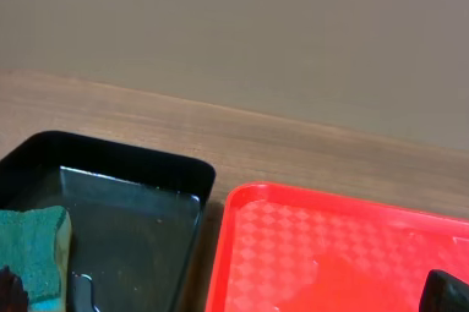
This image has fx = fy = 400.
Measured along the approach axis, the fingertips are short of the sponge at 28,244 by 15.7 centimeters.
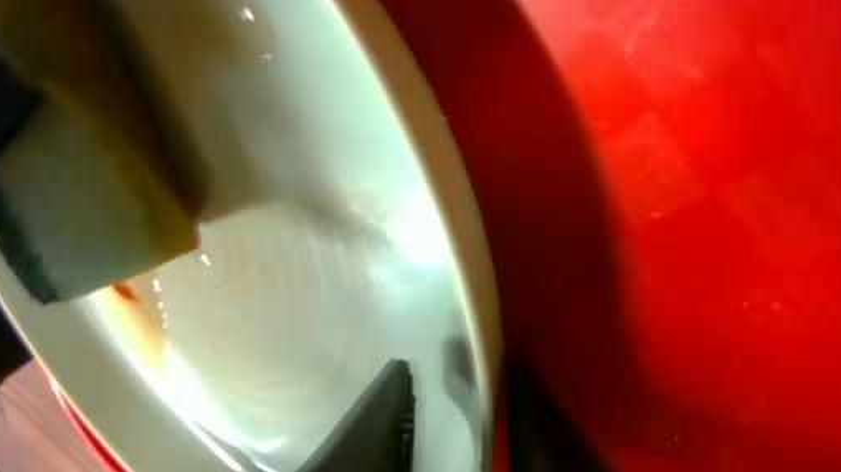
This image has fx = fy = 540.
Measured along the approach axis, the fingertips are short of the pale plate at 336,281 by 1.5 centimeters.
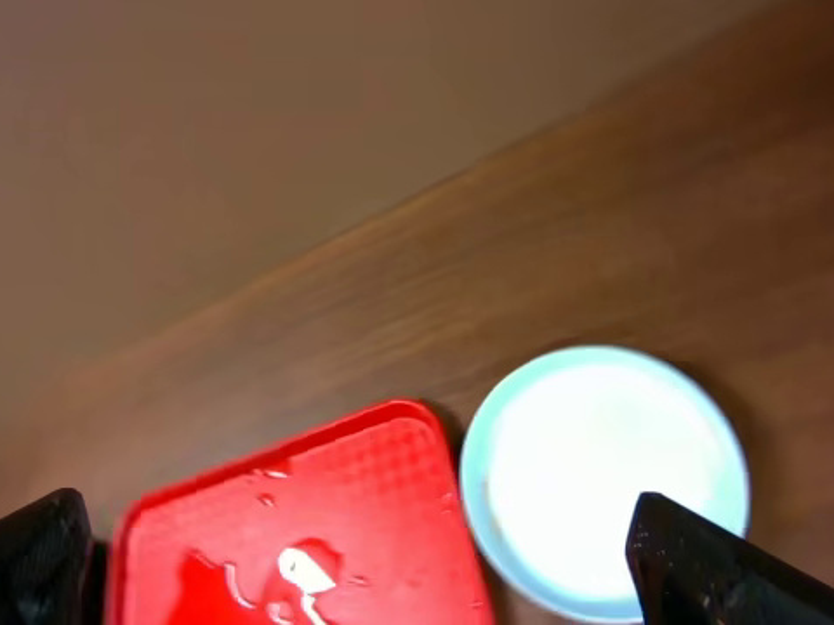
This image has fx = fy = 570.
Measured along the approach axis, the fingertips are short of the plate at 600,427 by 27.4 centimeters.
